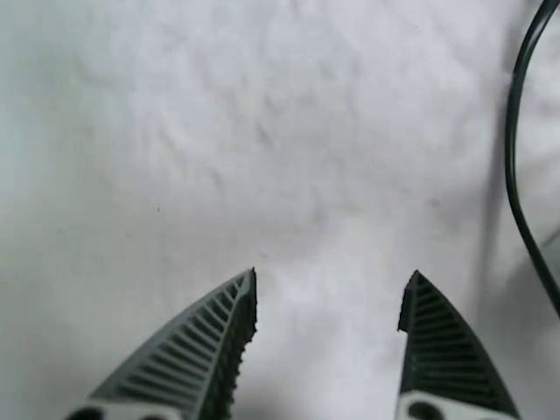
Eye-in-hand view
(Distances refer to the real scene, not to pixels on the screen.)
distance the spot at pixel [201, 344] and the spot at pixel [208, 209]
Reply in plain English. The straight-line distance between the spot at pixel [201, 344] and the spot at pixel [208, 209] is 8.2 cm.
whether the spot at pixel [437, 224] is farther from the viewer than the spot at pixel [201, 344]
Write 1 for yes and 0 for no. 1
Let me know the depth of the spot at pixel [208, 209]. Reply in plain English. Seen from the camera, the spot at pixel [208, 209] lies at a depth of 16.8 cm.
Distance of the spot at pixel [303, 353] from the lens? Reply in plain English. From where the picture was taken, the spot at pixel [303, 353] is about 16.6 cm away.
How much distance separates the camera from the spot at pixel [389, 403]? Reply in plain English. The spot at pixel [389, 403] has a depth from the camera of 16.3 cm.
